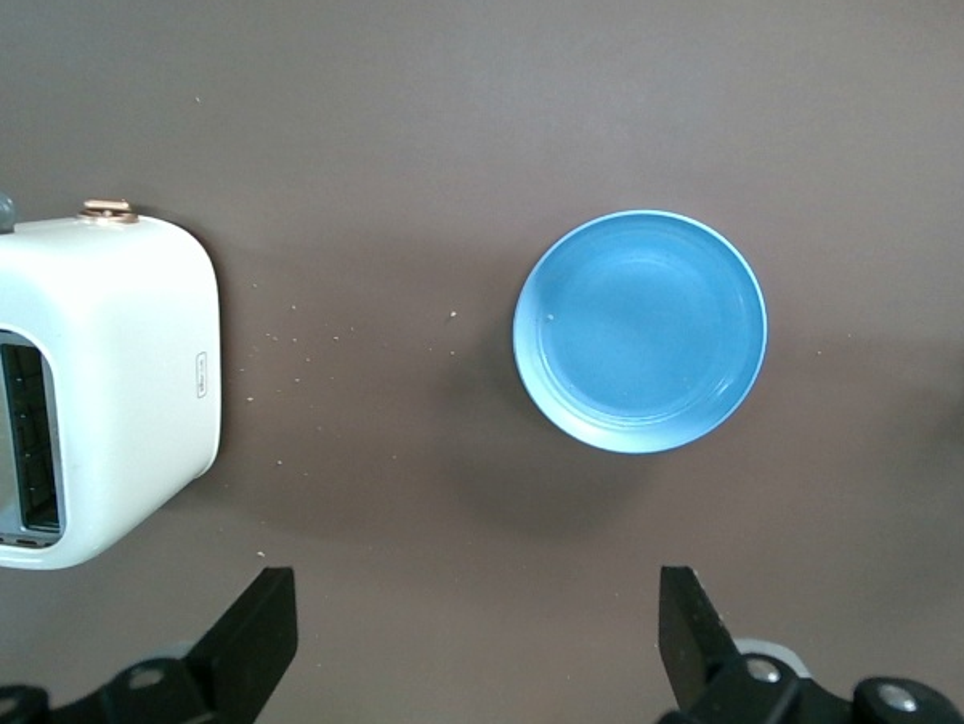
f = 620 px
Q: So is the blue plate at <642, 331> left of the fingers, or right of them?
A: right
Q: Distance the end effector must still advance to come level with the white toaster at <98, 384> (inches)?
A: approximately 8.7 inches
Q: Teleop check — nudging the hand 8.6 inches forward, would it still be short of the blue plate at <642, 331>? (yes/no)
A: yes
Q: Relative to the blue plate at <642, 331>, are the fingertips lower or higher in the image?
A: lower
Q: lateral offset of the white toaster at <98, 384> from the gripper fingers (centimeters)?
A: left by 25.2 centimeters
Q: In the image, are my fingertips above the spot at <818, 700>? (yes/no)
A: yes
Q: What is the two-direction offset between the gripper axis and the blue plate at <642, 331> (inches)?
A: right by 4.4 inches, up by 1.7 inches
